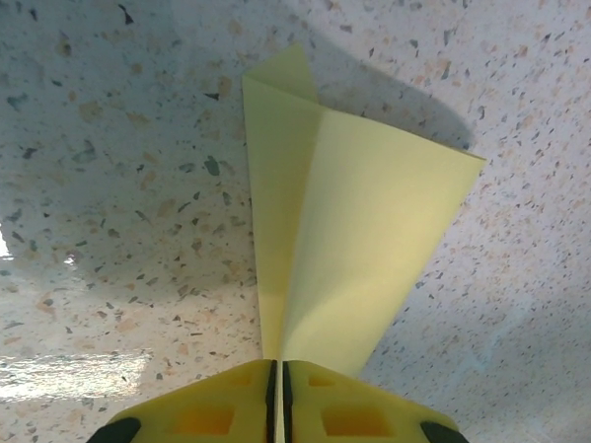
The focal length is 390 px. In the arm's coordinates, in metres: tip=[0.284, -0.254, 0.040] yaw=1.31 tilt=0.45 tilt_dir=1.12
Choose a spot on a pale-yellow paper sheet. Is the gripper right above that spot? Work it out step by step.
Pale-yellow paper sheet: pixel (357, 197)
Spot straight below the gripper: (238, 303)
Offset right in the image: about 0.037 m
Offset up in the image: about 0.028 m
Image right, in the arm's axes = (cos(yaw), sin(yaw)) = (cos(1.31), sin(1.31)) = (0.258, 0.966)
Image up, in the arm's axes = (-sin(yaw), cos(yaw)) = (-0.966, 0.258)
Move = offset right * image right + offset up * image up = 0.037 * (0.258, 0.966) + 0.028 * (-0.966, 0.258) = (-0.018, 0.043) m
New position = tip + move = (0.284, -0.254) + (-0.018, 0.043) = (0.266, -0.211) m
Distance to move = sqrt((-0.018)^2 + 0.043^2) = 0.047 m
Lined up (within 0.02 m)? 0.047 >= 0.02, so no
